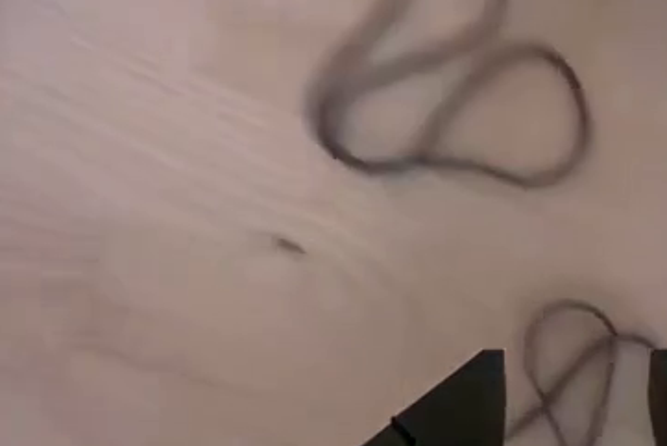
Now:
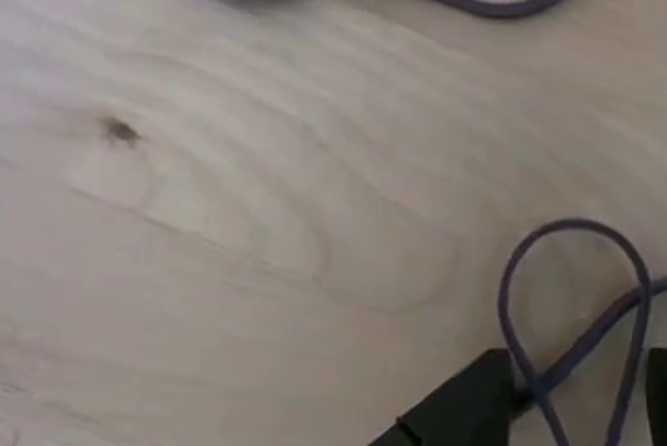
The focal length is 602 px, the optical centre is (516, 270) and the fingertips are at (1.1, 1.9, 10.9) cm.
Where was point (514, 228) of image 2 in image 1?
[534, 307]
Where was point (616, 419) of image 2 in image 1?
[593, 421]
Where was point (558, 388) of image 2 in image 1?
[557, 403]
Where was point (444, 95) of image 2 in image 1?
[494, 228]
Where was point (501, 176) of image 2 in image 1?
[524, 278]
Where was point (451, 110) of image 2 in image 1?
[498, 239]
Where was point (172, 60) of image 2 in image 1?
[327, 204]
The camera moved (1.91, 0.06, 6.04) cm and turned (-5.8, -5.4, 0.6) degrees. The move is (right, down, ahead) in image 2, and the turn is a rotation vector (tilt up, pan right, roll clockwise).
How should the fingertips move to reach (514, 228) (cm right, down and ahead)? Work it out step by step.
Same point in image 1: (534, 307)
Lens distortion: small
Corrected for the turn = (534, 307) rotated by (5.8, 5.4, -0.6) degrees = (591, 246)
Parallax in x = 591 - 514 = 77 px
Pixels from centre = 591 - 516 = 75 px
Depth = (focal length * move right - pixels from centre * move ahead) / parallax = (602 * 1.91 - 75 * 6.04) / 77 = (1149.82 - 453) / 77 = 696.82 / 77 = 9.0 cm
Right of the camera = (x - centre x) * depth / focal length = (514 - 516) * 9.0 / 602 = 0.0 cm
Down from the camera = (y - centre y) * depth / focal length = (228 - 270) * 9.0 / 602 = -0.6 cm
From the fingertips = (right, down, depth) - fingertips = (0.0, -0.6, 9.0) - (1.1, 1.9, 10.9) = (-1.1, -2.5, -1.9) cm
Between the fingers? no
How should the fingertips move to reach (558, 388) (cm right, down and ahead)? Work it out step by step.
Same point in image 1: (557, 403)
Lens distortion: small
Corrected for the turn = (557, 403) rotated by (5.8, 5.4, -0.6) degrees = (614, 341)
Parallax in x = 614 - 558 = 56 px
Pixels from centre = 614 - 516 = 98 px
Depth = (focal length * move right - pixels from centre * move ahead) / parallax = (602 * 1.91 - 98 * 6.04) / 56 = (1149.82 - 591.92) / 56 = 557.9 / 56 = 10.0 cm
Right of the camera = (x - centre x) * depth / focal length = (558 - 516) * 10.0 / 602 = 0.7 cm
Down from the camera = (y - centre y) * depth / focal length = (388 - 270) * 10.0 / 602 = 2.0 cm
From the fingertips = (right, down, depth) - fingertips = (0.7, 2.0, 10.0) - (1.1, 1.9, 10.9) = (-0.4, 0.1, -0.9) cm
Between the fingers? yes
